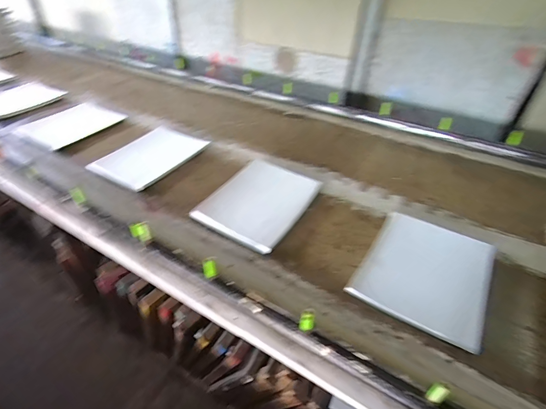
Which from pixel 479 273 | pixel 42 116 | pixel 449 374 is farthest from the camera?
pixel 42 116

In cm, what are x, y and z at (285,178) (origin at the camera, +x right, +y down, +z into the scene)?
(2.9, -6.5, 81.6)

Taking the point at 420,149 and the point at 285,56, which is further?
the point at 285,56

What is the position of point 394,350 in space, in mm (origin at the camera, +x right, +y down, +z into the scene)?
(194, 234, 526)

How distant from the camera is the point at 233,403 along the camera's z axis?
47.56 inches

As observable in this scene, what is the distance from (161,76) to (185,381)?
129.4 centimetres

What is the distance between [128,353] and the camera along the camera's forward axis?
1.312 metres

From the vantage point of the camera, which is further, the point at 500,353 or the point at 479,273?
the point at 479,273

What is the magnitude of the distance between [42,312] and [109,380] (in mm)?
569

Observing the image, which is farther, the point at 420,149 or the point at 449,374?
the point at 420,149

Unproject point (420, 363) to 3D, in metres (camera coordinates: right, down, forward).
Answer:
(0.228, 0.248, 0.512)

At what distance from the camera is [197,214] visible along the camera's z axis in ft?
2.369

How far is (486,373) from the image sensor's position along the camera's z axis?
50.7 cm

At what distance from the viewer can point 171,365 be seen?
4.233 feet

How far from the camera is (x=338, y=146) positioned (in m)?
1.026

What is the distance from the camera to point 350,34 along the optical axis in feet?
4.560

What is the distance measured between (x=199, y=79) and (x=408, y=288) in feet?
3.848

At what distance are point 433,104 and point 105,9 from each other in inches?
80.28

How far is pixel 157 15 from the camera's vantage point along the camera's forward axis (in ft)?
5.939

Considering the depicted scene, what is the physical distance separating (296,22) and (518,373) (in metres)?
1.538

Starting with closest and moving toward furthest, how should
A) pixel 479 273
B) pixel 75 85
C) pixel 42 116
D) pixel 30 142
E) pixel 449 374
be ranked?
pixel 449 374 < pixel 479 273 < pixel 30 142 < pixel 42 116 < pixel 75 85

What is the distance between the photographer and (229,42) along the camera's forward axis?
1769mm

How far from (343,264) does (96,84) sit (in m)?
1.289
